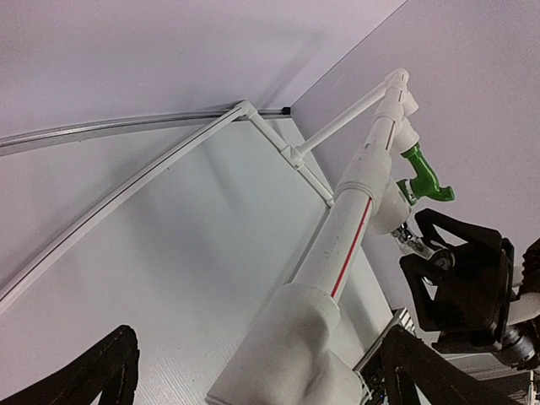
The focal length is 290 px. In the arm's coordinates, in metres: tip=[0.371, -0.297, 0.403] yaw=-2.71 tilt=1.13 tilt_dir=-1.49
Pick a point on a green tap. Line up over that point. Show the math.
Green tap: pixel (424, 185)
Spot straight below the gripper: (114, 345)
Offset right in the image ≈ 0.242 m
Offset up in the image ≈ 0.172 m
Image right, in the arm's axes = (cos(yaw), sin(yaw)) = (cos(-2.71), sin(-2.71)) = (-0.908, -0.418)
Image up, in the arm's axes = (-sin(yaw), cos(yaw)) = (0.418, -0.908)
Move = offset right · image right + offset up · image up = 0.242 · (-0.908, -0.418) + 0.172 · (0.418, -0.908) = (-0.148, -0.257) m
New position = tip + move = (0.371, -0.297) + (-0.148, -0.257) = (0.223, -0.554) m
Distance to move = √((-0.148)² + (-0.257)²) = 0.297 m
Lined up before moving (within 0.02 m)? 0.297 ≥ 0.02, so no
